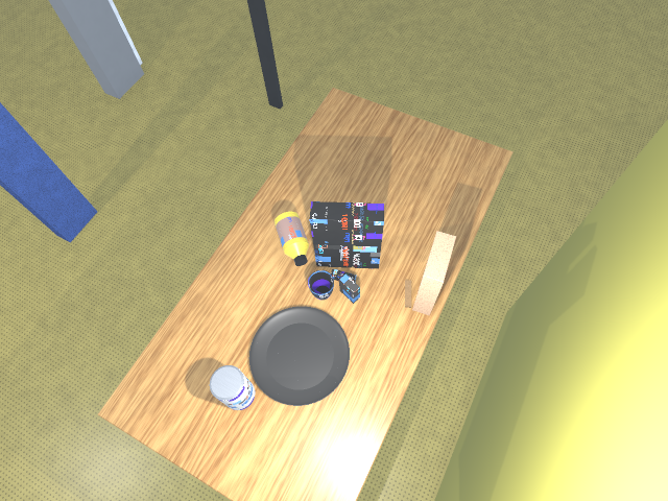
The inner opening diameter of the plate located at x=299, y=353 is 8.5 inches.
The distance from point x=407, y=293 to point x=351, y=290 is 5.6 inches.
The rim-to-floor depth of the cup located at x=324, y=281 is 2.4 inches.
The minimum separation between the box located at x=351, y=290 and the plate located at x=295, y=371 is 2.3 inches.
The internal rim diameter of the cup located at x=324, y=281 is 2.2 inches.
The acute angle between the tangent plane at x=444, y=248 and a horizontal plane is 0 deg.
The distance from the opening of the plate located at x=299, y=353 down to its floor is 0.6 inches.
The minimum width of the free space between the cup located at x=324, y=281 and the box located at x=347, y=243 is 1.5 inches.
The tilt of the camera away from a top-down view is 28 deg.
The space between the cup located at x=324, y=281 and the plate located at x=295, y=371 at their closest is 0.9 inches.
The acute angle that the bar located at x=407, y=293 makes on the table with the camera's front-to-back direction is 8 deg.
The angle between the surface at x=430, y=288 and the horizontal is 90 deg.
